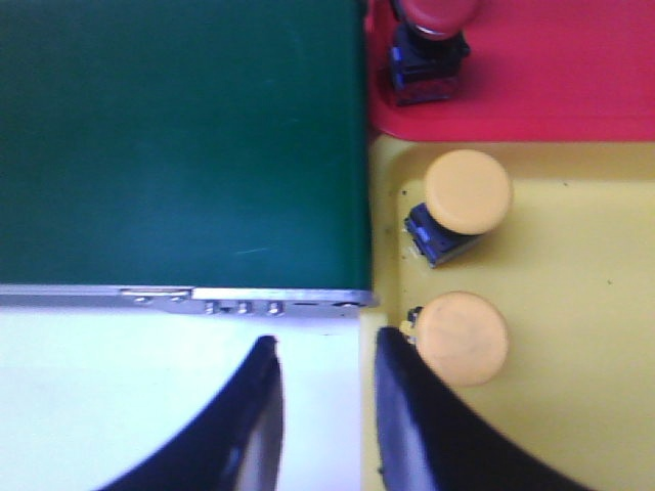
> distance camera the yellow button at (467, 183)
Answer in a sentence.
The yellow button at (467, 183) has a depth from the camera of 21.9cm.
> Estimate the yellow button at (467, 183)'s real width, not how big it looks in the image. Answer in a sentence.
The real-world width of the yellow button at (467, 183) is close to 3.7cm.
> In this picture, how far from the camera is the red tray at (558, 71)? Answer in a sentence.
The camera is separated from the red tray at (558, 71) by 31.5cm.
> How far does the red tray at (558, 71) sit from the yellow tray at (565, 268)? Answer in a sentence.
The vector from the yellow tray at (565, 268) to the red tray at (558, 71) has a length of 12.5cm.
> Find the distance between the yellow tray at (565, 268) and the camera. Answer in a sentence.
In this image, the depth of the yellow tray at (565, 268) is roughly 28.2cm.
